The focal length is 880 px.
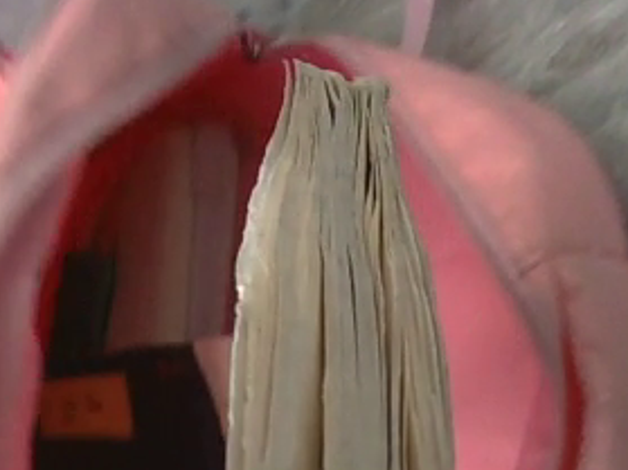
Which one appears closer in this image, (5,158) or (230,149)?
(5,158)

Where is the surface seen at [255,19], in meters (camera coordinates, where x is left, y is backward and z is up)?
(0.042, -0.662, 0.155)

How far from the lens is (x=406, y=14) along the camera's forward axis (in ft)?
1.755

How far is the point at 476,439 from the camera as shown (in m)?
0.287

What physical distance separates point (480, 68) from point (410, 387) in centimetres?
41.9

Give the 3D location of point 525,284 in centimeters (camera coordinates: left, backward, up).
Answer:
(-7.2, -29.7, -1.7)

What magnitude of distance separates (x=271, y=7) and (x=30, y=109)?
409mm

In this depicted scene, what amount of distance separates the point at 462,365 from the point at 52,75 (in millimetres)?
162

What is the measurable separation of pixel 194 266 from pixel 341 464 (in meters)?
0.349

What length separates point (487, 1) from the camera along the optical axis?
485 millimetres

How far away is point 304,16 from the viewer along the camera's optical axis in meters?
0.626

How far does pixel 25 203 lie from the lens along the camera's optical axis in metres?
0.265

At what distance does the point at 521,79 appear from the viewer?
1.450 feet

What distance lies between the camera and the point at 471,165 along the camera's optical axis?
331mm

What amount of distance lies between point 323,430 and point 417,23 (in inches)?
18.94

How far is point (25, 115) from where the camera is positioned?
0.272 meters

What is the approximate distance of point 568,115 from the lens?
1.345 ft

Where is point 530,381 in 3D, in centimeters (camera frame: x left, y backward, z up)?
(-7.1, -28.6, -4.8)

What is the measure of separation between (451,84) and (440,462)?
0.317 m
